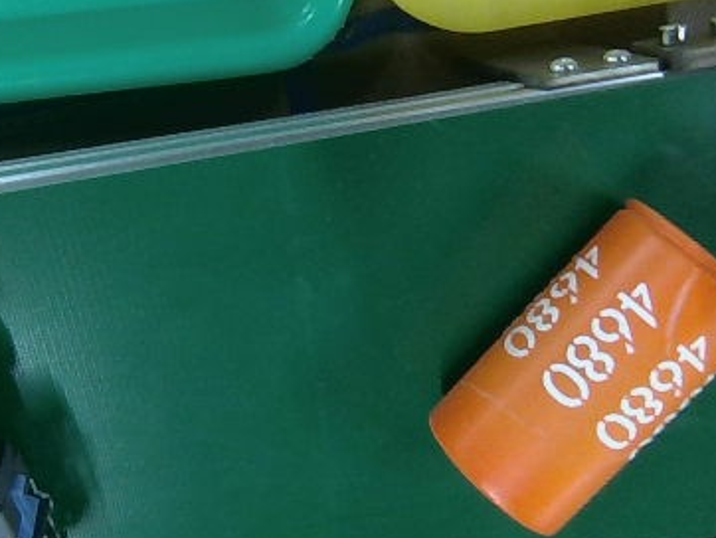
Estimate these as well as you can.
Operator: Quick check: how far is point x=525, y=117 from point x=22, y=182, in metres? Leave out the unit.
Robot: 0.13
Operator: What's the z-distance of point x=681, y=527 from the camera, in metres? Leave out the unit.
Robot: 0.29
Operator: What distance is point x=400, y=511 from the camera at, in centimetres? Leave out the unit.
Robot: 27
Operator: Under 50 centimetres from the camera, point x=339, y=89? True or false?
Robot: true
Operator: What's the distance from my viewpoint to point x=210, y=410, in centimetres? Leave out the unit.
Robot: 25
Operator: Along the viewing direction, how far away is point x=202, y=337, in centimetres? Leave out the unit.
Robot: 25
